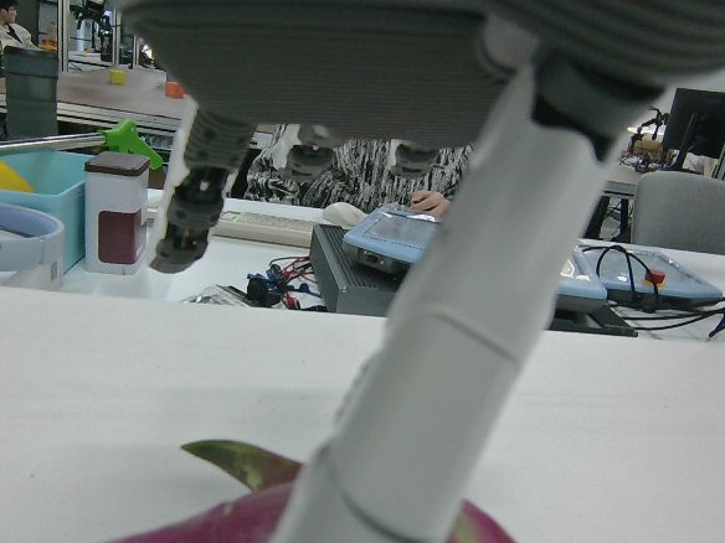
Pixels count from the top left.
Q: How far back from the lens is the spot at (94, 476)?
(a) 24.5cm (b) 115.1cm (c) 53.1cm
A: (a) 24.5cm
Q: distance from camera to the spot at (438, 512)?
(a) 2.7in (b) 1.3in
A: (a) 2.7in
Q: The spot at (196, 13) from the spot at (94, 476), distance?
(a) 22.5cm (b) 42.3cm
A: (a) 22.5cm
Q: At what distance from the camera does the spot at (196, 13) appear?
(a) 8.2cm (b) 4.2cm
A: (a) 8.2cm
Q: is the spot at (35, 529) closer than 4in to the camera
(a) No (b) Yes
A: (a) No
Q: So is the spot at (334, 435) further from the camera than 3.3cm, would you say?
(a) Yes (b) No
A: (a) Yes
